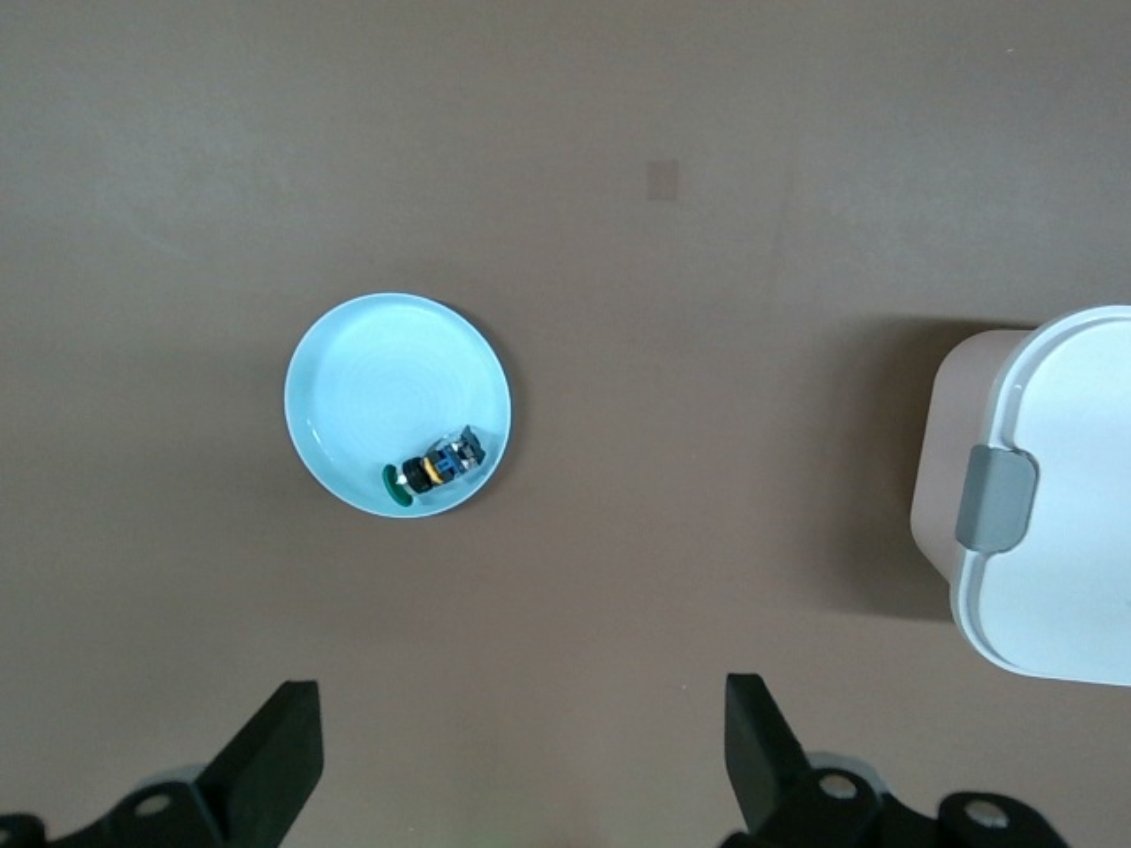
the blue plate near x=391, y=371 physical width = 183mm
